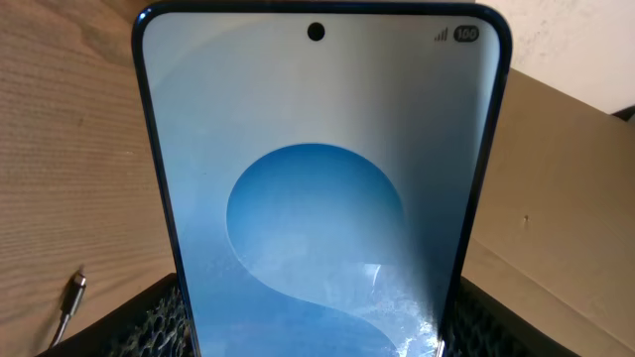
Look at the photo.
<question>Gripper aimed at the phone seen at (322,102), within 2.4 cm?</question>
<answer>no</answer>
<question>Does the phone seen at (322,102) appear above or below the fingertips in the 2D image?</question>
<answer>above</answer>
